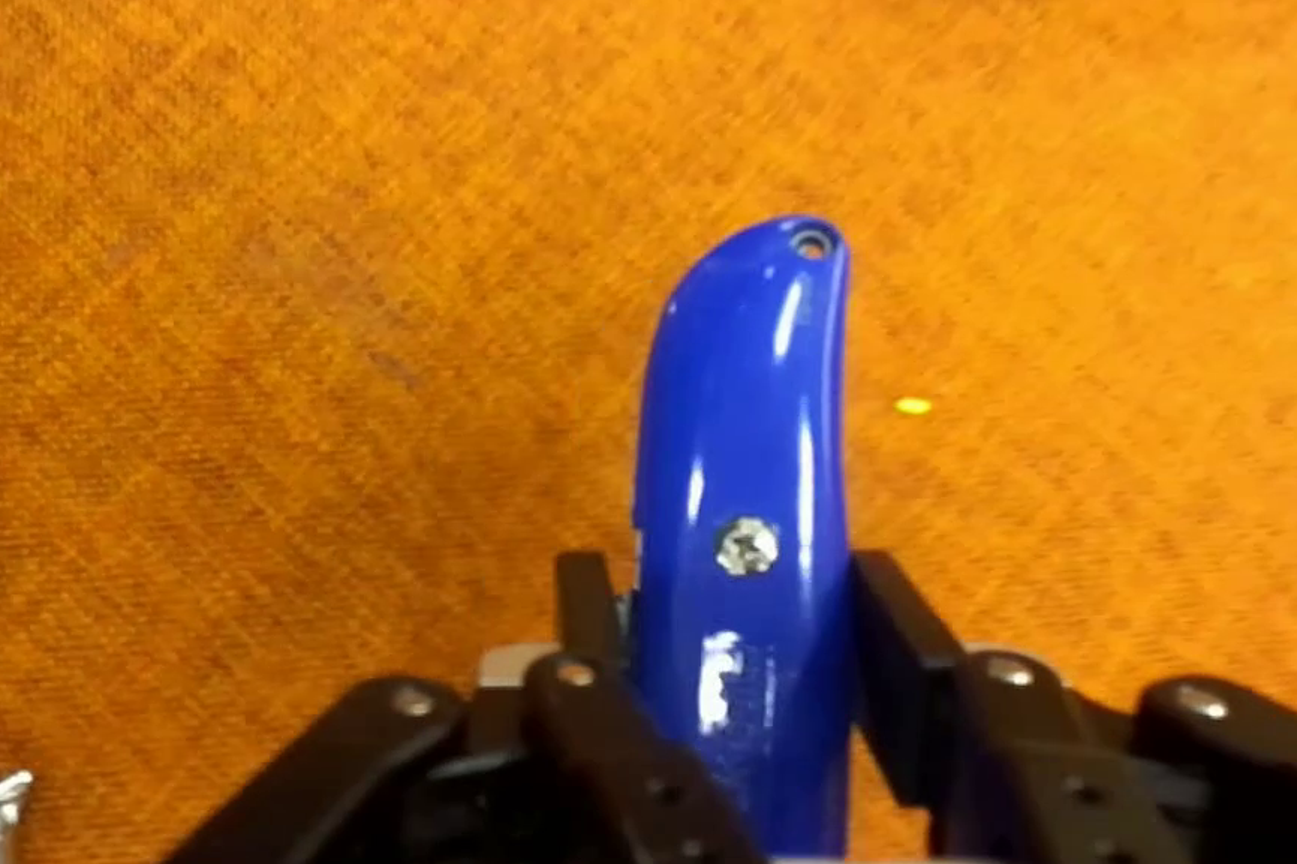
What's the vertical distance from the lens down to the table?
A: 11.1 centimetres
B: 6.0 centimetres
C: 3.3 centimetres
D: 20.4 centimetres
D
